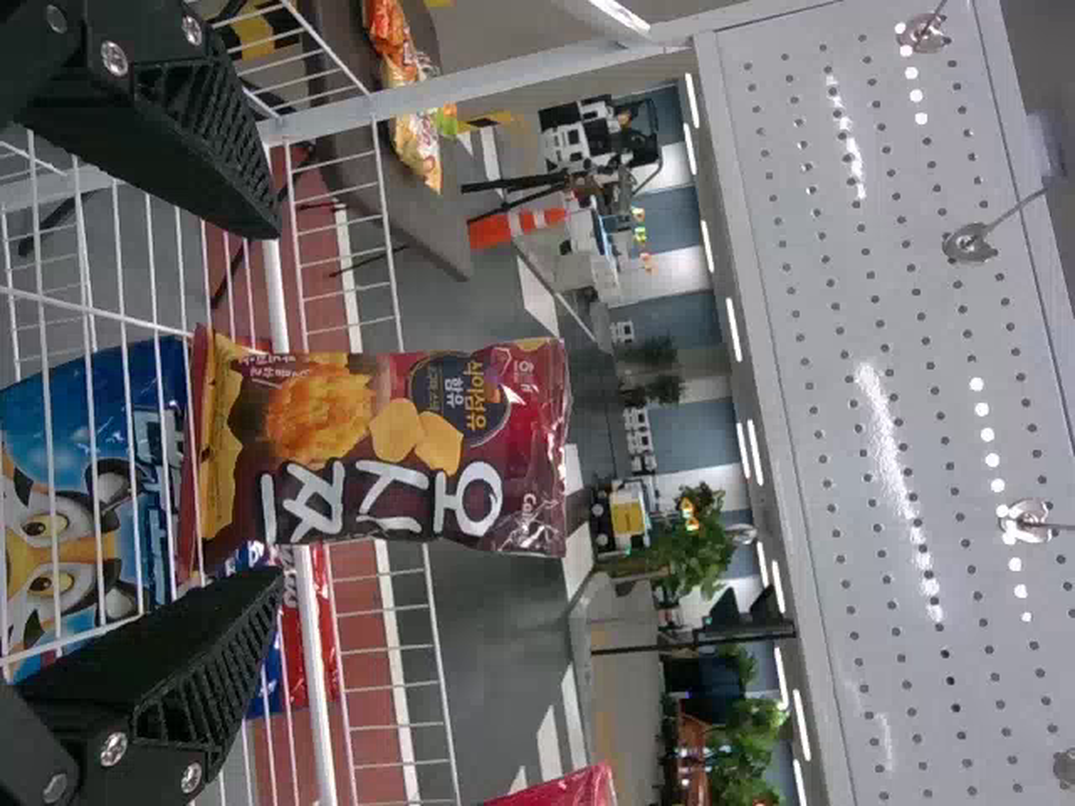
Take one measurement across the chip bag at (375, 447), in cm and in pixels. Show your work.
True size ≈ 23.6 cm
Endpoints: (199, 447), (563, 447)
Size in the image = 563 - 199 = 364 px
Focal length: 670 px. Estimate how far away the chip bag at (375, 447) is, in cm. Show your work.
Depth = focal length × true size / size in the image = 670 × 23.6 / 364 = 43.4 cm
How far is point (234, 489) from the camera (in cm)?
39.0
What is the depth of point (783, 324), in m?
0.435
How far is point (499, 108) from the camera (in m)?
2.465
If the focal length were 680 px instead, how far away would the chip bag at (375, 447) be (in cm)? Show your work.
Depth = focal length × true size / size in the image = 680 × 23.6 / 364 = 44.1 cm
